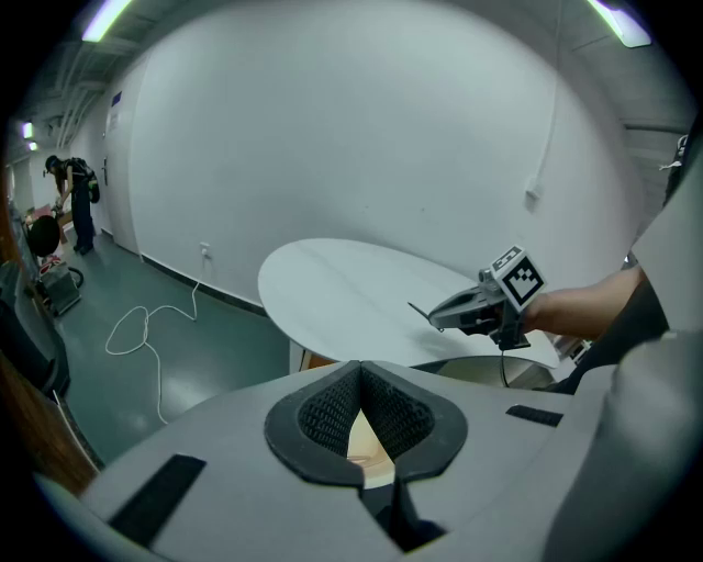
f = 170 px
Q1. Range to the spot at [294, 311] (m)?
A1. Somewhere near 0.294 m.

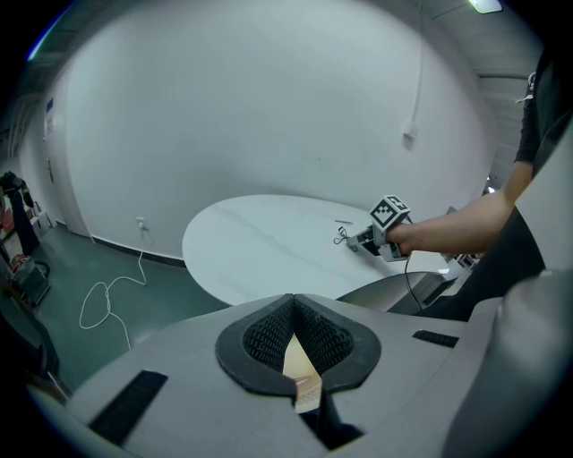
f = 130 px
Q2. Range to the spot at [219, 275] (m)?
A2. Somewhere near 0.244 m.

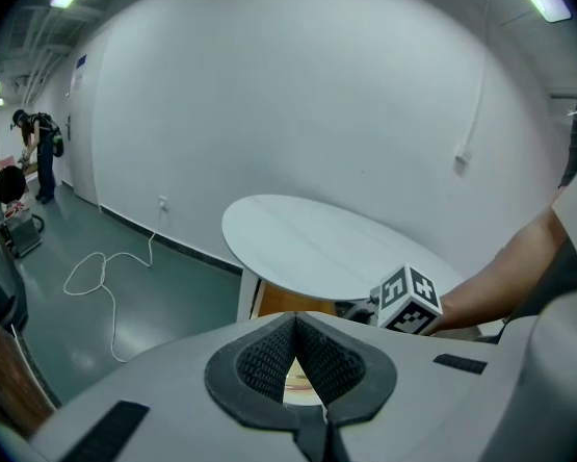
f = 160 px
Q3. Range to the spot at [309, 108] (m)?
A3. Somewhere near 0.645 m.

